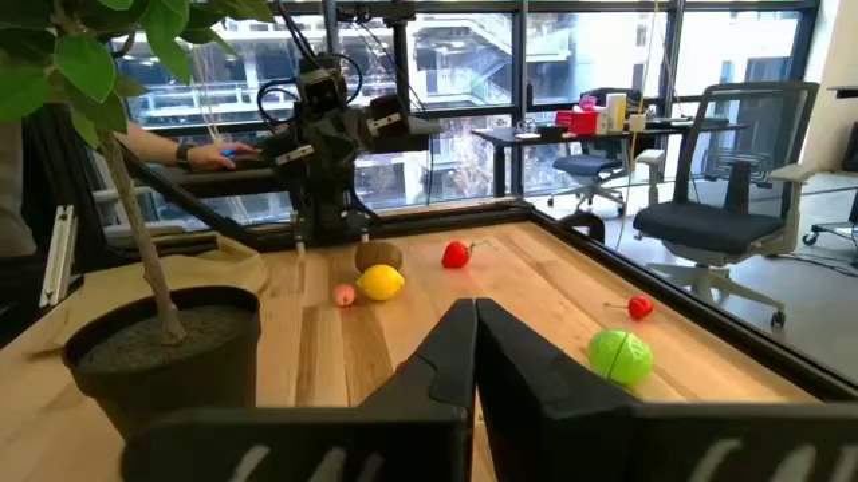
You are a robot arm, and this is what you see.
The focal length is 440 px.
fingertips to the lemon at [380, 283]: 16 inches
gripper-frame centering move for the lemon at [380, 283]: 3 inches to the left and 7 inches down
